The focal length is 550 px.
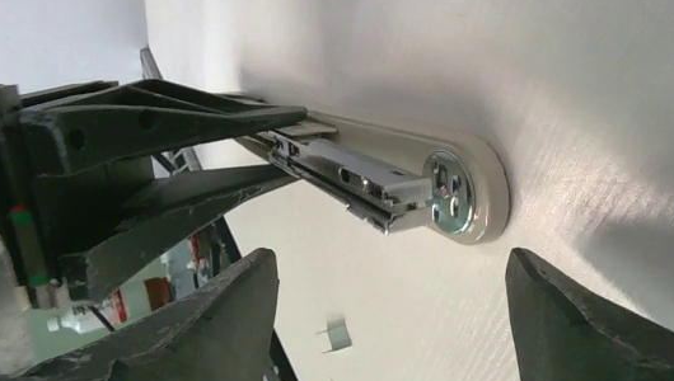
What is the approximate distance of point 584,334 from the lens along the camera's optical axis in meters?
0.084

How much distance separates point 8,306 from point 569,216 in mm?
148

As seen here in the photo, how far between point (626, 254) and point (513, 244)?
42 mm

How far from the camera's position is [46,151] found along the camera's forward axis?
18.8 cm

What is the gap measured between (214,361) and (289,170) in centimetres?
16.3

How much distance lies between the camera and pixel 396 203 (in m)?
0.182

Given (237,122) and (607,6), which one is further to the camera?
(237,122)

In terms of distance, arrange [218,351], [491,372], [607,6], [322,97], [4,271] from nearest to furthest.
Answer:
[218,351]
[607,6]
[4,271]
[491,372]
[322,97]

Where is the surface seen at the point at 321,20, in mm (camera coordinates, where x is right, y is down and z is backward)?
(-7, -81, -264)

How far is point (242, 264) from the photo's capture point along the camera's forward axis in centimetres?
13.0

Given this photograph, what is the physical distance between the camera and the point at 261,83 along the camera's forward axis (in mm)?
364

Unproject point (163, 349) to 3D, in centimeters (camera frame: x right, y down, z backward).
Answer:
(-2.5, 2.3, -8.3)

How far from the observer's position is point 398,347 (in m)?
0.255

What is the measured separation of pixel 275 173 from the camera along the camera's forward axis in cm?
26.3

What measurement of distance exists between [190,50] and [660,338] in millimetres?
526

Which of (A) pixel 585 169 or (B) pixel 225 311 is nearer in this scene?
(B) pixel 225 311

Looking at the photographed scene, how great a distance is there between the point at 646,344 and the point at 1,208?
195 mm

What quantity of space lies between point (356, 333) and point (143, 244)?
5.07 inches

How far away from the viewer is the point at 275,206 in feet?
1.284

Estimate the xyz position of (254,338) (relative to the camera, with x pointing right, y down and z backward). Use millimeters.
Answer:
(-18, 33, -124)

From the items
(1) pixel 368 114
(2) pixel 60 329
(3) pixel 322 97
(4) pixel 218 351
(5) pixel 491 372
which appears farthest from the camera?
(2) pixel 60 329

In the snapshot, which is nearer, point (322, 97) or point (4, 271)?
point (4, 271)

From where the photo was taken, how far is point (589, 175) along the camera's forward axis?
0.442 feet
